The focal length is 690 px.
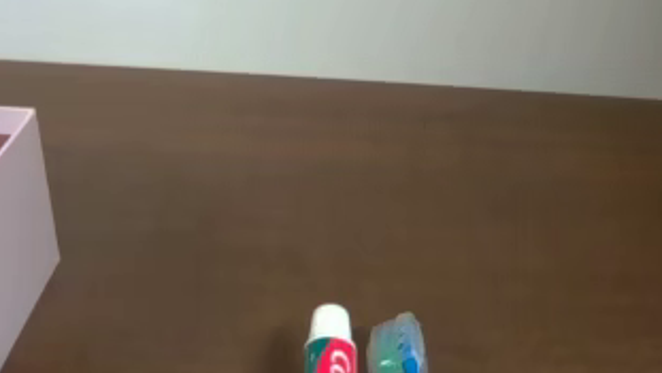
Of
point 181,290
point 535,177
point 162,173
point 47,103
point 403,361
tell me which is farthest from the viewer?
point 47,103

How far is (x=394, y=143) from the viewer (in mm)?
529

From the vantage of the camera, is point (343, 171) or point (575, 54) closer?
point (343, 171)

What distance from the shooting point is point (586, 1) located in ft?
1.924

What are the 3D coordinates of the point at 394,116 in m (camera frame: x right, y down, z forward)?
(0.052, -0.058, 0.570)

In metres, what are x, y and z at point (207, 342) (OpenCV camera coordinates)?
(-0.061, 0.076, 0.340)

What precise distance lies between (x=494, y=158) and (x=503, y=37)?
0.142m

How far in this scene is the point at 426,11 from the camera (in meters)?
0.592

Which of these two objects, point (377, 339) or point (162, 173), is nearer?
point (377, 339)

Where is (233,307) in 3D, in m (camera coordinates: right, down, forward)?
(-0.051, 0.063, 0.362)

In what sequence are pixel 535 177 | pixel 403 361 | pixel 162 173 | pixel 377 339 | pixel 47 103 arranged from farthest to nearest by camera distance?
pixel 47 103
pixel 535 177
pixel 162 173
pixel 377 339
pixel 403 361

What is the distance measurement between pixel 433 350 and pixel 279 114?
27.1cm

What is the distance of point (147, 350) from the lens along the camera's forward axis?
13.03 inches

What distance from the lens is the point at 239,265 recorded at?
1.285 ft

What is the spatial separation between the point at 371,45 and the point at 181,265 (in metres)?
0.303

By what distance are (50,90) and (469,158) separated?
345 mm

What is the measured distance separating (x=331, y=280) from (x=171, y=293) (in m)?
0.087

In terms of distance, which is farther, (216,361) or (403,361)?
(216,361)

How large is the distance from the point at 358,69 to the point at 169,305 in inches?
13.01

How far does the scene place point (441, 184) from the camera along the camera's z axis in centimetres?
48.1

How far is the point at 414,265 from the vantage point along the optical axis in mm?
403

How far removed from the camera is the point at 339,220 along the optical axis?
436mm

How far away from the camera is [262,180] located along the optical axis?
47.0cm
